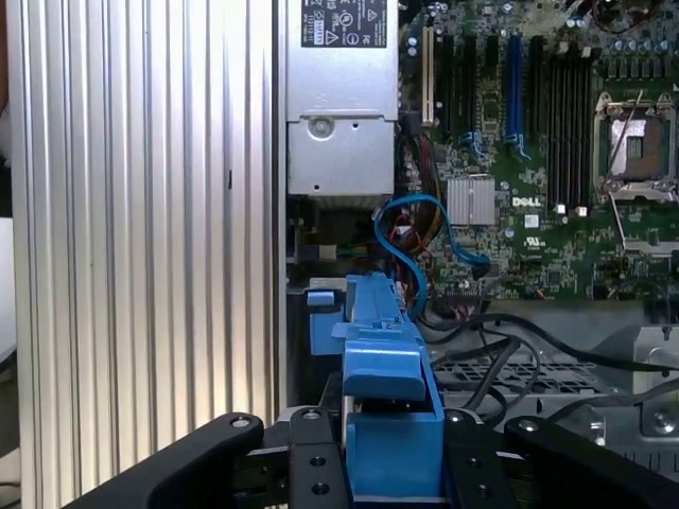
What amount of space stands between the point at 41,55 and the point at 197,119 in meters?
0.165

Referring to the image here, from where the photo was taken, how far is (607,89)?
1.273 ft

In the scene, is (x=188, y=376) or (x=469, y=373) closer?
(x=469, y=373)

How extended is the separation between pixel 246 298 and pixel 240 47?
0.246 meters

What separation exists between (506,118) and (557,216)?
104 mm

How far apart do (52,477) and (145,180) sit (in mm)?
311

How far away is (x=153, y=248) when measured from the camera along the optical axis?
1.353 ft

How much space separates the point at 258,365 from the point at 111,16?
1.213ft

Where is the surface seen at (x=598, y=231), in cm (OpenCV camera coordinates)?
(24.7, -2.7, 39.5)

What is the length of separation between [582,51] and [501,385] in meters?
0.303

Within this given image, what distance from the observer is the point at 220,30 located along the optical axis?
16.04 inches

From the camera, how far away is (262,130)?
411 millimetres

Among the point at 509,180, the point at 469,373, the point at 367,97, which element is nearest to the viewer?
the point at 367,97

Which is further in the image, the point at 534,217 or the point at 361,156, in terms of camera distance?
the point at 534,217

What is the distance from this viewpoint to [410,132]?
1.070ft

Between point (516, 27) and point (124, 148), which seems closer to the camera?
point (516, 27)

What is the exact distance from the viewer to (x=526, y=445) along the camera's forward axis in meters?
0.108

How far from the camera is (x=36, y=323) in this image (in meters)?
0.419

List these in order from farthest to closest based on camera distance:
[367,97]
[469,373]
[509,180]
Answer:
[509,180]
[469,373]
[367,97]

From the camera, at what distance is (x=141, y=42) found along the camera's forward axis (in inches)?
15.96

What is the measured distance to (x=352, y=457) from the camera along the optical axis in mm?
104

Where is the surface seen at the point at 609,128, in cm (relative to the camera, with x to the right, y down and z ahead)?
(25.4, -12.3, 38.9)

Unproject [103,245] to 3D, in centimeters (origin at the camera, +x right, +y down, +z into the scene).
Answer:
(-23.1, -1.5, 41.0)
